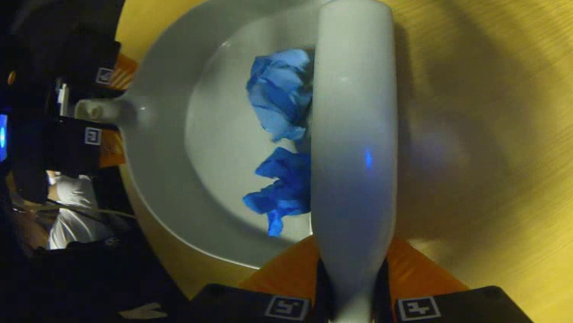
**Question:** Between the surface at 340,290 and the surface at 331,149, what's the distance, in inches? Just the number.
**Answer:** 3

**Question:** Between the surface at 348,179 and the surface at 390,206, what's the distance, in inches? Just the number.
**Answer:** 1

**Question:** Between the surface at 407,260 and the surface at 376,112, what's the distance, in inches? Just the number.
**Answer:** 3

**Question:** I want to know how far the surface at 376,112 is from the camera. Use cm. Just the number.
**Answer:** 9

